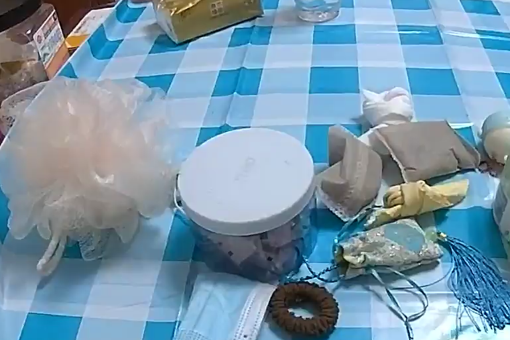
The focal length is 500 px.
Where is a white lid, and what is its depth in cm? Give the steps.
Position in the image: (248, 179)
Endpoints: (179, 195), (314, 168)
Span in the image = sqrt((314 - 179)^2 + (195 - 168)^2) = 138 px
True span ≈ 9.4 cm
Distance from the camera = focal length * true span / span in the image = 500 * 9.4 / 138 = 34.1 cm
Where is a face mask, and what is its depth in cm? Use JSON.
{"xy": [222, 320], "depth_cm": 30.0}
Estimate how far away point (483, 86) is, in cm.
51.3
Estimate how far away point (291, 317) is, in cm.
32.4
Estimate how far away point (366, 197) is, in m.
0.387
